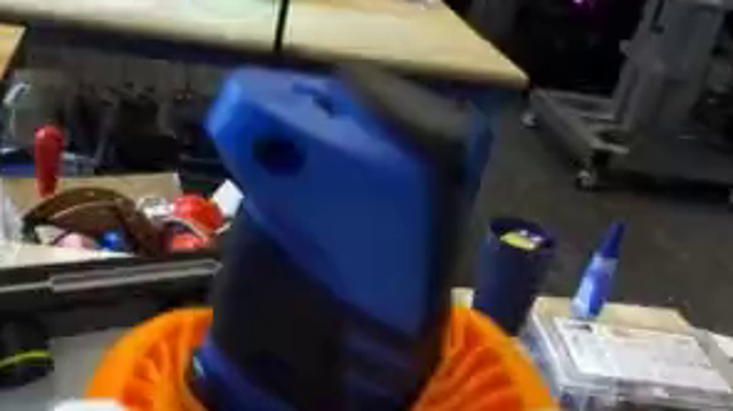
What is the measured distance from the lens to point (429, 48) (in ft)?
7.621

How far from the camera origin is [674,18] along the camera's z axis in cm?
399.0

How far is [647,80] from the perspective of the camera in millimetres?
4108

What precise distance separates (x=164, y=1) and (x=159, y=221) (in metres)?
1.279

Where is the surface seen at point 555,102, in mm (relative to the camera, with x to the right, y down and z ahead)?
(896, -485, 4457)

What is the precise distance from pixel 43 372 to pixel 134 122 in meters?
2.976

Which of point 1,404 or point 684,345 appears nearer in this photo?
point 1,404

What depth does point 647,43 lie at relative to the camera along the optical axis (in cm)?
410.7

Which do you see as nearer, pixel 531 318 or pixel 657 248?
pixel 531 318

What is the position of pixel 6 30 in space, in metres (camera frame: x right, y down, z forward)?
(-0.745, -0.361, 1.856)

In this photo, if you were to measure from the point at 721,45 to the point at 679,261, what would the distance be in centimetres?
135.2

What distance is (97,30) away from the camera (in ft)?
6.694

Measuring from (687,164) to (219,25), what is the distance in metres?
2.617

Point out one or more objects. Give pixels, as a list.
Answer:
- screwdriver (330,313)

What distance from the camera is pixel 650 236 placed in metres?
3.655

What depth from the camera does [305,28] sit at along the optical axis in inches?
88.33

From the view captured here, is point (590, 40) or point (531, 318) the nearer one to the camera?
point (531, 318)

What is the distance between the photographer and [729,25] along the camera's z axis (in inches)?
169.29
